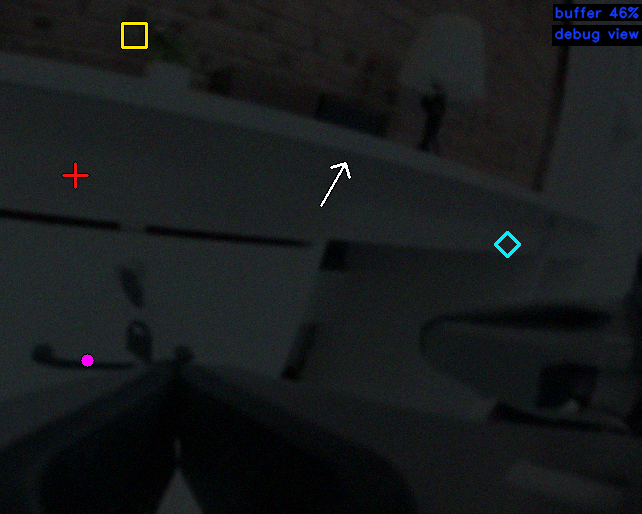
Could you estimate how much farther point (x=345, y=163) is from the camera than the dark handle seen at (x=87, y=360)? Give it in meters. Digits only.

0.085

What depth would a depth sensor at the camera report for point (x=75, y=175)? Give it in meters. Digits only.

0.182

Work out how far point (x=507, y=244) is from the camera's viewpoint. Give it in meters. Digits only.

0.570

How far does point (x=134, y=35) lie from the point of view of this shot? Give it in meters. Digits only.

0.577

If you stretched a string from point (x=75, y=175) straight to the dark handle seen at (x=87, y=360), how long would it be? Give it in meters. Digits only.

0.131

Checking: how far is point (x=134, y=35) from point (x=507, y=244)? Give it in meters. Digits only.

0.743

